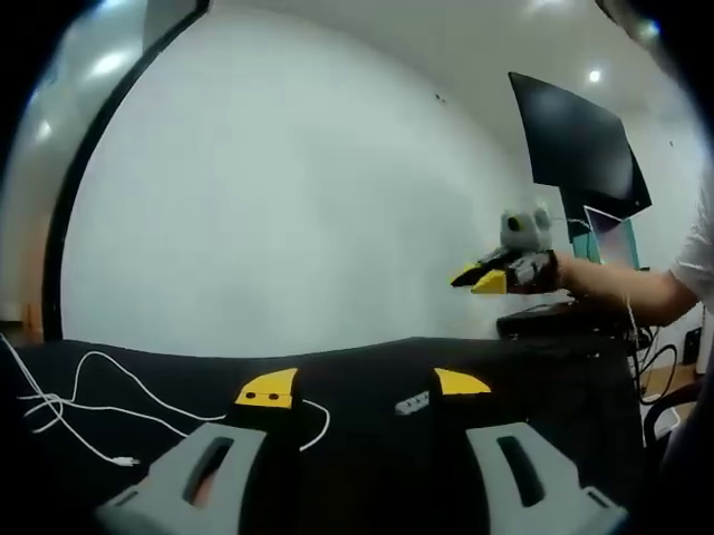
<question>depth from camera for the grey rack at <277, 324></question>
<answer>I don't see any grey rack in this image.</answer>
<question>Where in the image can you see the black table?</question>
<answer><368, 368></answer>
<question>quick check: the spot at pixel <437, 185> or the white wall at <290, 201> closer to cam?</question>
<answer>the white wall at <290, 201></answer>
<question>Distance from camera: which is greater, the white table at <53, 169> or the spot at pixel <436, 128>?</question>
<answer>I can't see the white table here.</answer>
